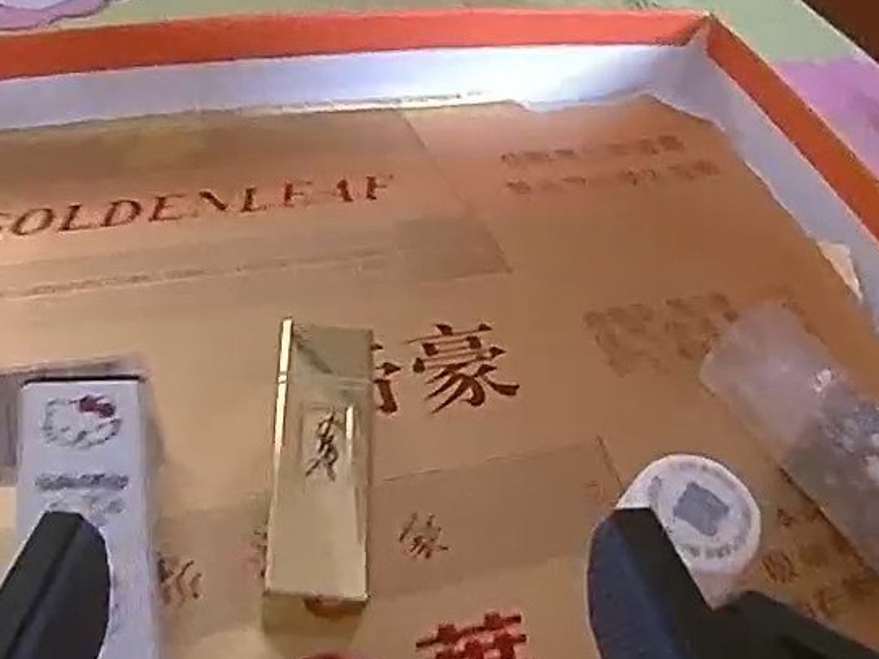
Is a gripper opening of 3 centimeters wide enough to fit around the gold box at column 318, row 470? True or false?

true

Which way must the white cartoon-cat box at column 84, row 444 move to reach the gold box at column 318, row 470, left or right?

right

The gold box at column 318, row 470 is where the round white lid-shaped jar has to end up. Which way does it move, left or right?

left

